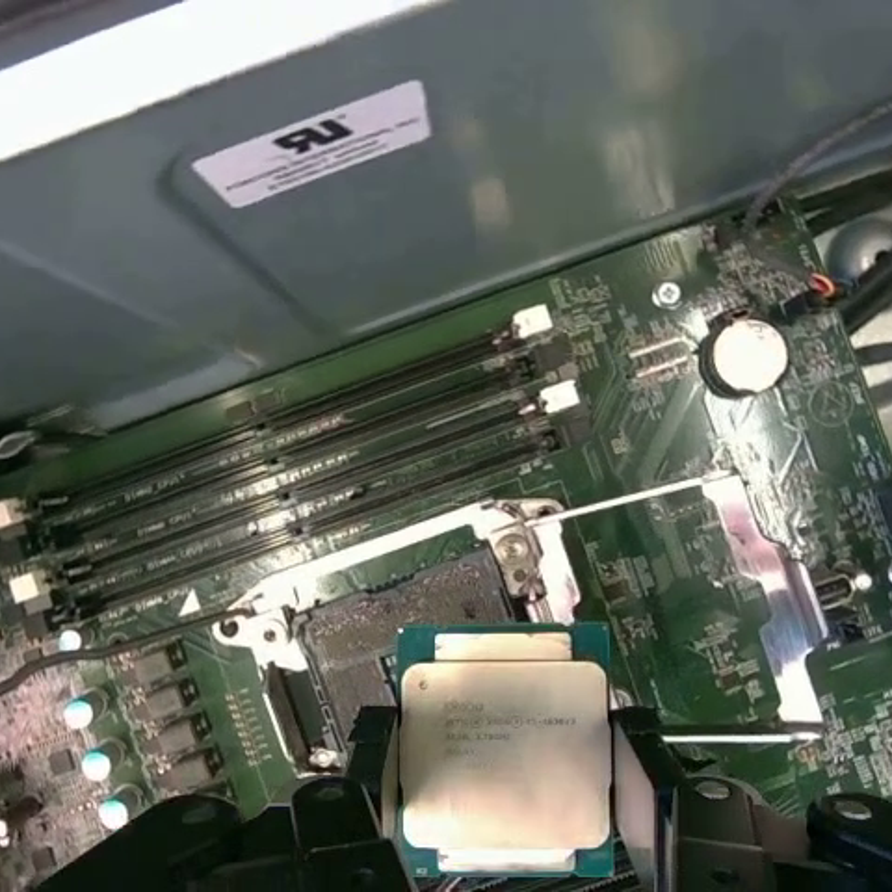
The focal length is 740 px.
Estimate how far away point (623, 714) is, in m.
0.149
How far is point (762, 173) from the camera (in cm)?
18.8
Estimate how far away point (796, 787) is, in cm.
20.3
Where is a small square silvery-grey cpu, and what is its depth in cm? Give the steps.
Location: (504, 744)
Opposite edges: (505, 662), (505, 850)
Size in the image = 850 - 662 = 188 px
Real size ≈ 3.8 cm
Distance from the camera = focal length * real size / size in the image = 740 * 3.8 / 188 = 15.0 cm
